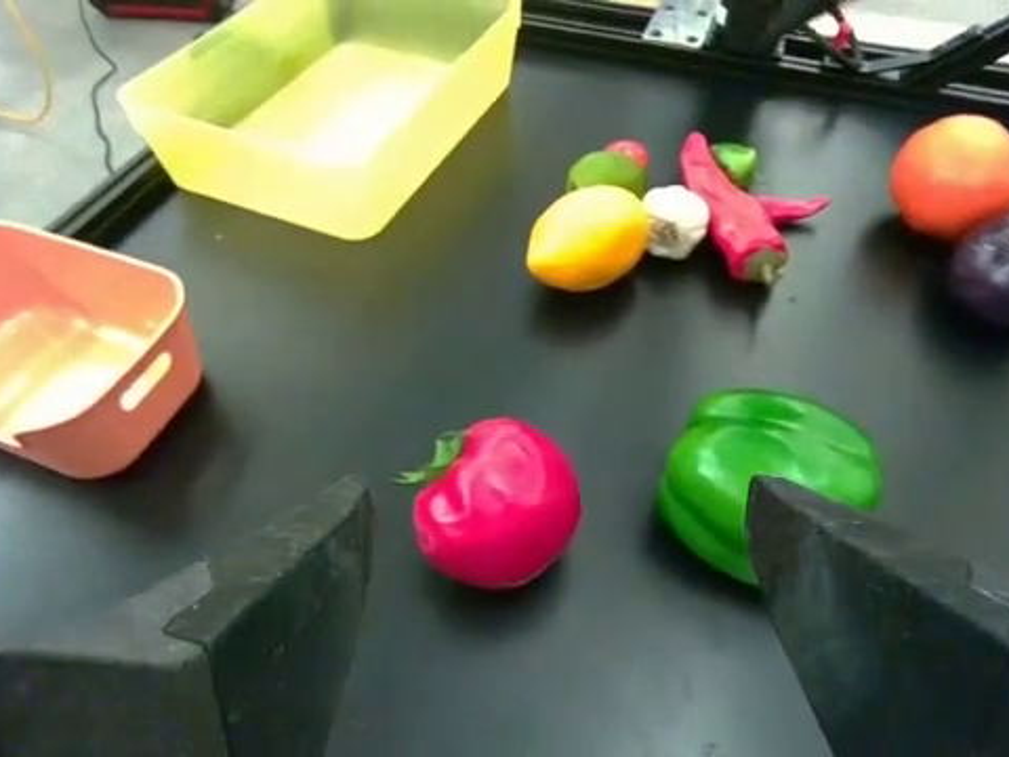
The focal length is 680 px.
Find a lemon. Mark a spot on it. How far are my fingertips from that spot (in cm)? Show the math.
Where the fingertips would meet: pixel (565, 504), depth ≈ 11.0 cm
Lemon: pixel (591, 230), depth ≈ 37.8 cm
Forward = object depth - fingertip depth = 37.8 - 11.0 = 26.8 cm
Right of the fingertips ≈ 4.0 cm
Down from the fingertips ≈ -10.5 cm
Total distance = √(forward² + right² + down²) = √(26.8² + 4.0² + (-10.5)²) = 29.1 cm
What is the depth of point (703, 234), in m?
0.41
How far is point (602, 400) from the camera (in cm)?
36.1
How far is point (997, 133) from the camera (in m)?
0.40
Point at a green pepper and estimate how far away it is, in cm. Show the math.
Position in the image: (759, 432)
Opposite edges: (672, 528), (841, 419)
Size in the image = √((841 - 672)² + (528 - 419)²) = 201 px
True size ≈ 8.1 cm
Distance from the camera = focal length × true size / size in the image = 680 × 8.1 / 201 = 27.4 cm
